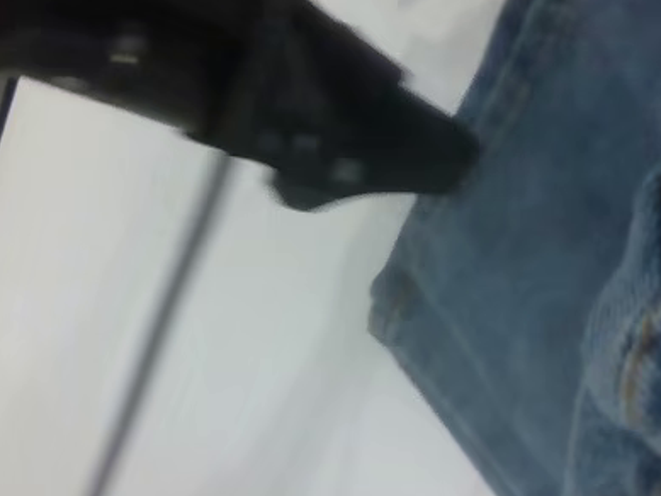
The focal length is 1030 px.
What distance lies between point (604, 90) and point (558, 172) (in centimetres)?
3.1

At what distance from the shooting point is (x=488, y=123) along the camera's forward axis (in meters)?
0.399

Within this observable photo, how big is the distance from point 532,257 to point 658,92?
0.226ft

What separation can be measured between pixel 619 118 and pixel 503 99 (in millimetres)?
56

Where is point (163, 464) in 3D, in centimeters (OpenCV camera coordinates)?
(-9.0, 11.7, 55.0)

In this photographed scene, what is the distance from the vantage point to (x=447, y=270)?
0.398 meters

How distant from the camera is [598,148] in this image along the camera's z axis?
355 mm

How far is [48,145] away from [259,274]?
0.325m

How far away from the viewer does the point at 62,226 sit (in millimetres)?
727

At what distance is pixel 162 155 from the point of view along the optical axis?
63.1cm

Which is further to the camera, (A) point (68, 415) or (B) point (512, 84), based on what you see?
(A) point (68, 415)

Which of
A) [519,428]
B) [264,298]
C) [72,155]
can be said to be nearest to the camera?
[519,428]

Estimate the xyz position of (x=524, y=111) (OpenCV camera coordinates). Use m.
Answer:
(0.071, -0.050, 0.386)

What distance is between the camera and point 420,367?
406 mm

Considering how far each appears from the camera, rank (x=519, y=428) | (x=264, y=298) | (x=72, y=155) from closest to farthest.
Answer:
(x=519, y=428), (x=264, y=298), (x=72, y=155)

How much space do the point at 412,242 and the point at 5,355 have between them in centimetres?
43.8

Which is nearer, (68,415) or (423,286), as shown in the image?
(423,286)

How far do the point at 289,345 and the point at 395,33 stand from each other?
15.1 cm

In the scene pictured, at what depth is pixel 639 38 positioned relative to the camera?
0.345 meters

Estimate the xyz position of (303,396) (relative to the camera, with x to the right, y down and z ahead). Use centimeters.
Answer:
(-1.2, 6.7, 46.5)

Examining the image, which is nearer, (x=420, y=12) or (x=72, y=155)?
(x=420, y=12)

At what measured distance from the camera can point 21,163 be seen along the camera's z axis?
2.666 ft

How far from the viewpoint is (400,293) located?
1.386 ft
